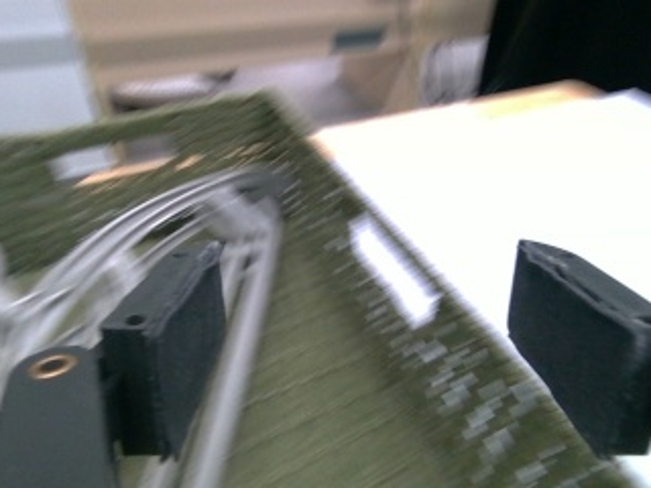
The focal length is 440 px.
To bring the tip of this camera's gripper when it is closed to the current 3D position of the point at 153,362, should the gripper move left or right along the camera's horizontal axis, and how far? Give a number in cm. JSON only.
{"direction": "left", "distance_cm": 3.5}

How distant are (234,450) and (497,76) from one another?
71.63 inches

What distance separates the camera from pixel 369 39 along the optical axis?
1599 mm

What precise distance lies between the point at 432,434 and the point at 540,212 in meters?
0.280

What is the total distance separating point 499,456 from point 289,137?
253 millimetres

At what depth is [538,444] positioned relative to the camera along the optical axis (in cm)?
18.1

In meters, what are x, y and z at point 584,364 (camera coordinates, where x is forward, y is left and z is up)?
(0.078, -0.046, -0.022)

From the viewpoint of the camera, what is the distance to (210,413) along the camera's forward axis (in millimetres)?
260

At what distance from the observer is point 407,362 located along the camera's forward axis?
26.4 centimetres

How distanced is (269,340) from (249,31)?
131.8cm

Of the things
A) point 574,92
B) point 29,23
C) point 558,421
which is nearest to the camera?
point 558,421

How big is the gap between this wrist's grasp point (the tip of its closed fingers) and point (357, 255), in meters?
0.177

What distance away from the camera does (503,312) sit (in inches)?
13.48

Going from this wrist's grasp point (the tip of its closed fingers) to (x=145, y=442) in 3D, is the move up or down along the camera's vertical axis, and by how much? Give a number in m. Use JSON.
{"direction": "down", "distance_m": 0.024}

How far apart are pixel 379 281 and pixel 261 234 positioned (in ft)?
0.436

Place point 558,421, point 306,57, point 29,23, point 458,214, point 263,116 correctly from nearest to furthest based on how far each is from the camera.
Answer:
point 558,421 < point 263,116 < point 458,214 < point 29,23 < point 306,57

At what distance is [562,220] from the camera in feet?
1.433

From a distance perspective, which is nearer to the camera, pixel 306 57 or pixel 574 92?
pixel 574 92

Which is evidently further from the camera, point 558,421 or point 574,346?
point 558,421

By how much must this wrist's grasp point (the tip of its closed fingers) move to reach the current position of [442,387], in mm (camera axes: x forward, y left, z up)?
(123, -54, -70)

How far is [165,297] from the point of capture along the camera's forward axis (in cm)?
7.6

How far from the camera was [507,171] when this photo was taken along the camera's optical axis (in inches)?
19.66

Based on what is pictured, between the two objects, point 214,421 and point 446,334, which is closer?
point 446,334

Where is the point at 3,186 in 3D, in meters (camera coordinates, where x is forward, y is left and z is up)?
(0.303, 0.224, 0.040)

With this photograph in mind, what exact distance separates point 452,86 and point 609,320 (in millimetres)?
2127

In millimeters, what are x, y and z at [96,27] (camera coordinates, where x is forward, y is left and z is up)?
(1184, 621, 588)

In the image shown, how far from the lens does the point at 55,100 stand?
121.3cm
